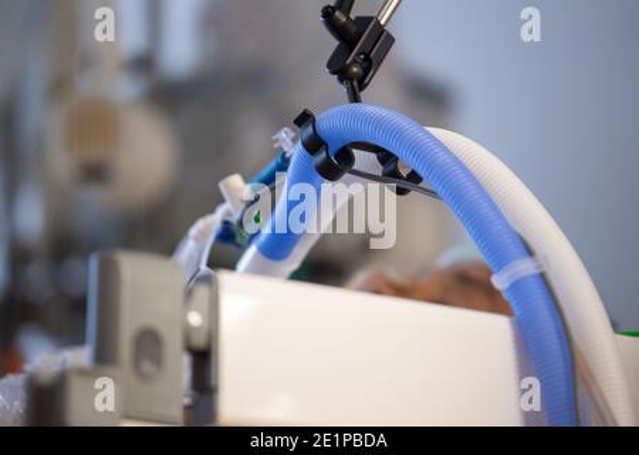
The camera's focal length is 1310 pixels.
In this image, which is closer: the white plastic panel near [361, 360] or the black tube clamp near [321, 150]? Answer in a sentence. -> When the white plastic panel near [361, 360] and the black tube clamp near [321, 150] are compared by distance to the camera, the closer is the white plastic panel.
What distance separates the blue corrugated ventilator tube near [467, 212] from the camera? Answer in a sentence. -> From the viewpoint of this photo, the blue corrugated ventilator tube near [467, 212] is 112.1 cm away.
